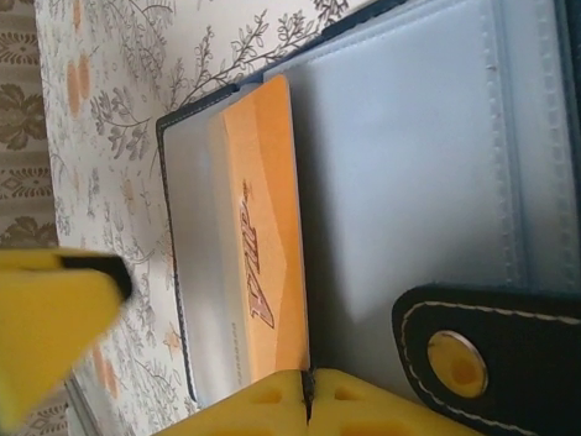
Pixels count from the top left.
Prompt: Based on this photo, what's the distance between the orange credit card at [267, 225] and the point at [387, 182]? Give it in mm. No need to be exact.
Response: About 30 mm.

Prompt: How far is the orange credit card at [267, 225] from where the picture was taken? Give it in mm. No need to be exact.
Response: About 102 mm.

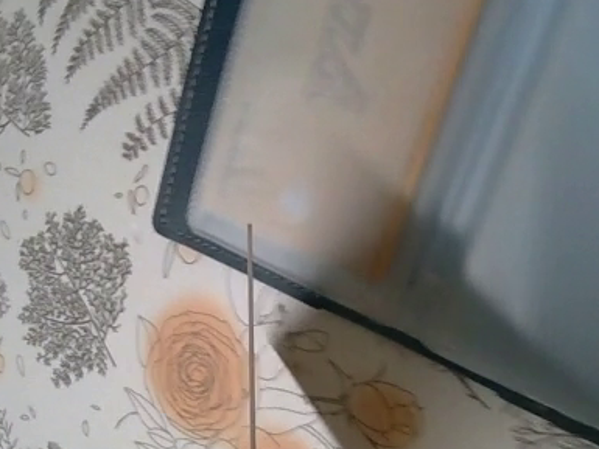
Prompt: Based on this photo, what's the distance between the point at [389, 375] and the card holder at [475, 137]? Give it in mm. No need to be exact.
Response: About 57 mm.

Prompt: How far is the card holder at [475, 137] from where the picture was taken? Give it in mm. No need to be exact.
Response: About 136 mm.

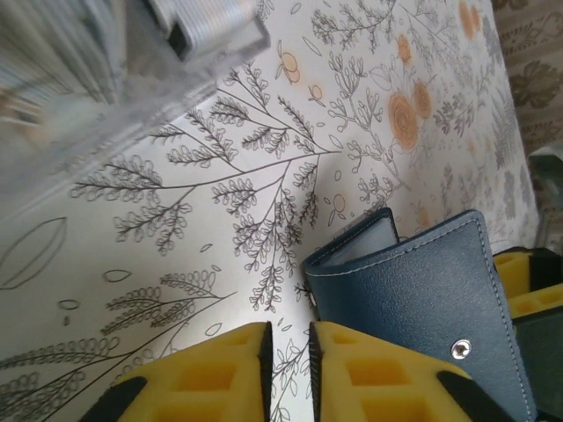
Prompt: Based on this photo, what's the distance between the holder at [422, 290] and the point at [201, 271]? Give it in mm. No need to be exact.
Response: About 81 mm.

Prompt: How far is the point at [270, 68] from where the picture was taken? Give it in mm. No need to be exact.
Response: About 146 mm.

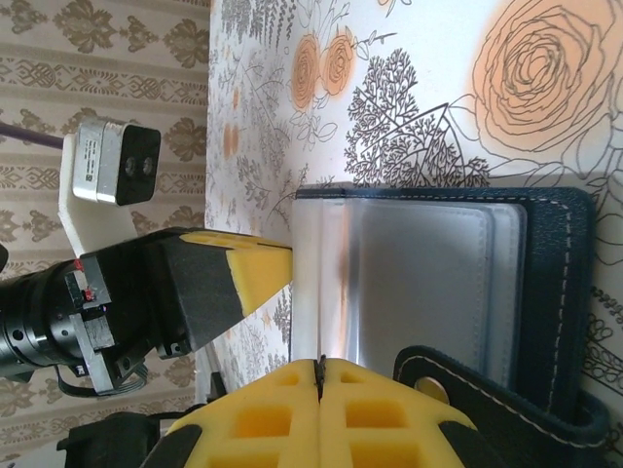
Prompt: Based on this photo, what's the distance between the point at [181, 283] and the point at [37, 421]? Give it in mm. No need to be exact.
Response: About 627 mm.

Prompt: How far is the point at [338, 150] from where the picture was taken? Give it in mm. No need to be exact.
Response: About 176 mm.

